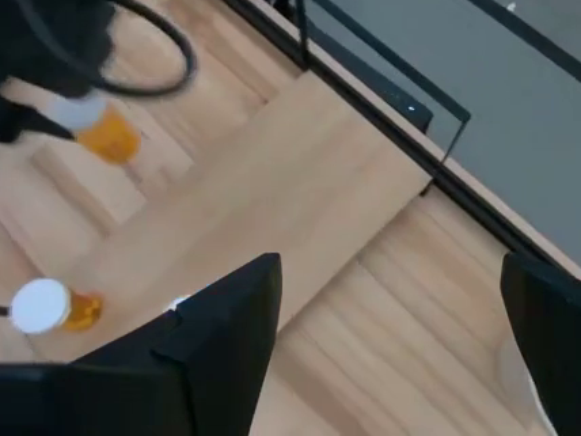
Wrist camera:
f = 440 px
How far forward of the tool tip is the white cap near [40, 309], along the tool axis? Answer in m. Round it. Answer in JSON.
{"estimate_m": 0.21}

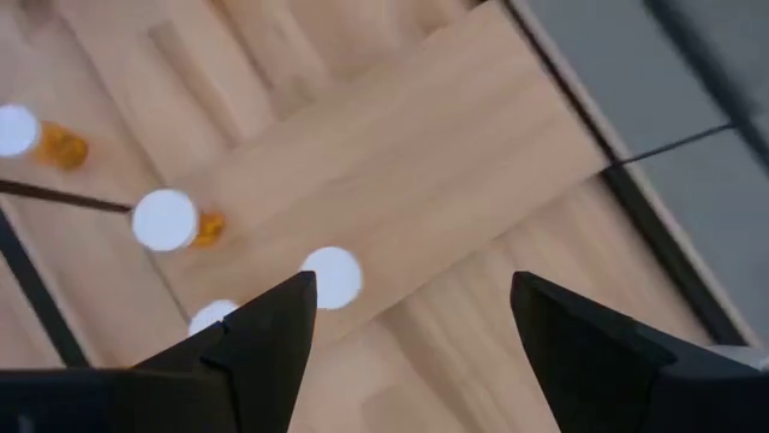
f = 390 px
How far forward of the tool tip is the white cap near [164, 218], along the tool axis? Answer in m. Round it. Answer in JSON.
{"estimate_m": 0.17}

